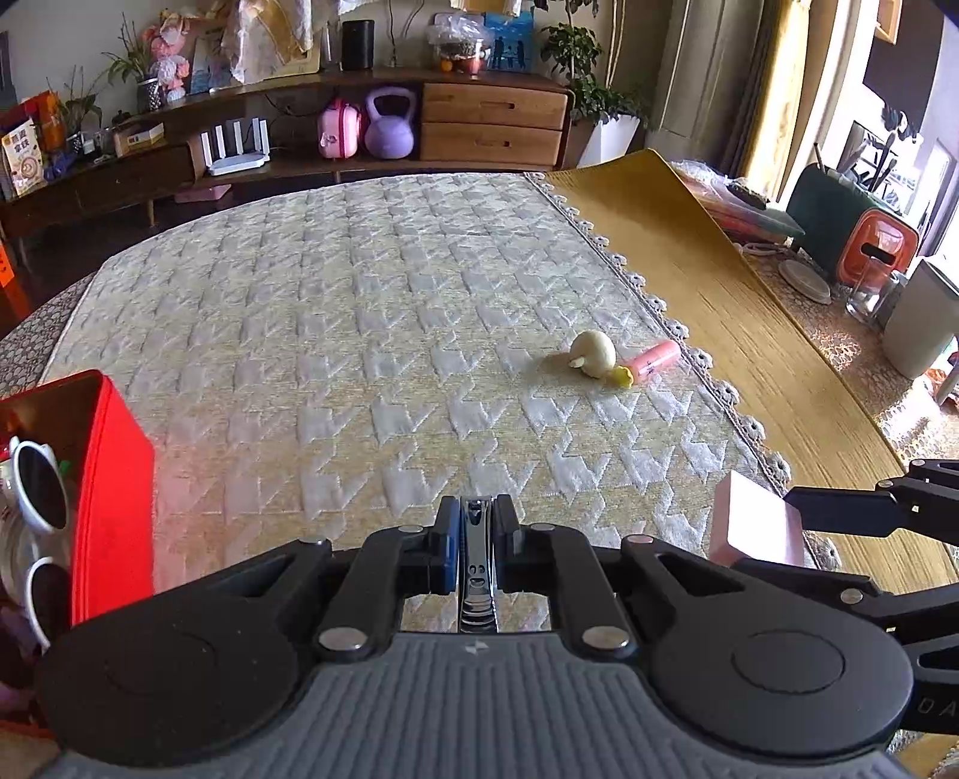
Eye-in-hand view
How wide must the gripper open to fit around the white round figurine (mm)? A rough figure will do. About 31 millimetres
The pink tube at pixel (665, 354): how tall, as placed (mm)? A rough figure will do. About 17 millimetres
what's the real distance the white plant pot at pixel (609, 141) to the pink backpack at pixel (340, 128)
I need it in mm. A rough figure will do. About 952 millimetres
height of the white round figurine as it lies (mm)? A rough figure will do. About 24 millimetres
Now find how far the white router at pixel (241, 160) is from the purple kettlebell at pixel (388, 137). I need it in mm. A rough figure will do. About 575 millimetres
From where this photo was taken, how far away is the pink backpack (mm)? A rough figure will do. About 1261 millimetres
